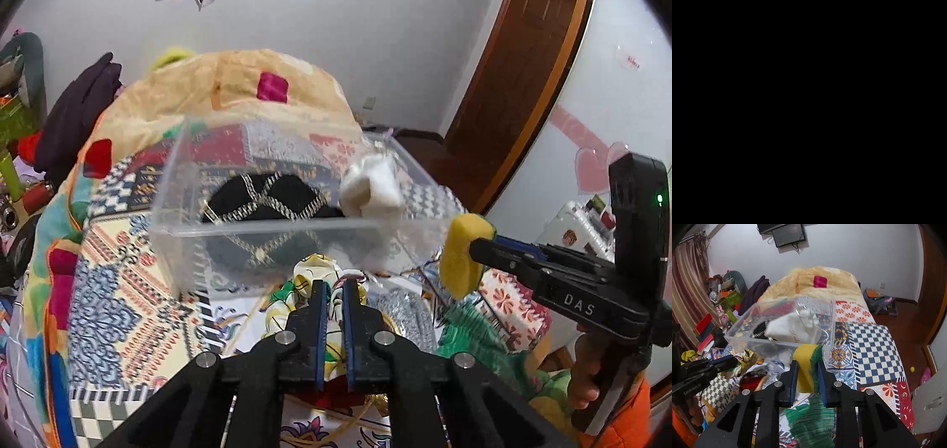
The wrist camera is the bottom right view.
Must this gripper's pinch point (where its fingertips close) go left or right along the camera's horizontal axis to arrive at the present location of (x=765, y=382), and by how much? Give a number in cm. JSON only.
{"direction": "left", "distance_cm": 7.1}

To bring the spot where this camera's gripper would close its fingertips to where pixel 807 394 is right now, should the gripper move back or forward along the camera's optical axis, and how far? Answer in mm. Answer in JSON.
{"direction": "forward", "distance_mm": 43}

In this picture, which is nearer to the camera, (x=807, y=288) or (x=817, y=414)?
(x=817, y=414)

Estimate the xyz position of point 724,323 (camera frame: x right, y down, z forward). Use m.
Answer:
(-0.916, -0.169, 0.918)

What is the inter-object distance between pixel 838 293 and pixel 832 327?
1.499ft

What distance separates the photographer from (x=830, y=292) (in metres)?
0.546

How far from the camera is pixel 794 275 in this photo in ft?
2.097

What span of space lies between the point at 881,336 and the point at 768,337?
0.272m

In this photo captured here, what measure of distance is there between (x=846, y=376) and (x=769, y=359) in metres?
0.176

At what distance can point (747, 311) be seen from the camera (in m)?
0.281

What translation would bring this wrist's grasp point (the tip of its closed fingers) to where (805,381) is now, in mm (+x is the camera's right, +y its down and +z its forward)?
(-2, 16, -6)

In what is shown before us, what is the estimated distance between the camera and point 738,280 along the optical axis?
1.279 metres

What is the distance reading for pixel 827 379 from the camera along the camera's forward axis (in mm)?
85

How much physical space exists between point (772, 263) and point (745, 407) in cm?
166.4

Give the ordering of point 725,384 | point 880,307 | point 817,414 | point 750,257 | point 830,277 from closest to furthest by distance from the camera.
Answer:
point 817,414
point 725,384
point 830,277
point 880,307
point 750,257

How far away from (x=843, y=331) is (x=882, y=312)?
120.9 centimetres

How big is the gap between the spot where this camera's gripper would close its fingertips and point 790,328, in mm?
85

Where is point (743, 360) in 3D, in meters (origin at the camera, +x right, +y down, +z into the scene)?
(-0.108, 0.039, 0.157)

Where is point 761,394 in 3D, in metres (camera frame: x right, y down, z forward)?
(-0.035, 0.043, 0.069)

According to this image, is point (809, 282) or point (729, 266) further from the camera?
point (729, 266)

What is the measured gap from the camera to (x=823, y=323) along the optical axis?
0.300 metres

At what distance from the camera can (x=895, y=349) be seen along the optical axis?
0.655 ft

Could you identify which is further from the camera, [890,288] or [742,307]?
[890,288]

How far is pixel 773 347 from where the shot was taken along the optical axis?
0.181 meters

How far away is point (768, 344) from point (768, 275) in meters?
1.596

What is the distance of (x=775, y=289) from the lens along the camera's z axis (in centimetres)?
69.0

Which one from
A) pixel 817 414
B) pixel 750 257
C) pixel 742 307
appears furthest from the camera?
pixel 750 257
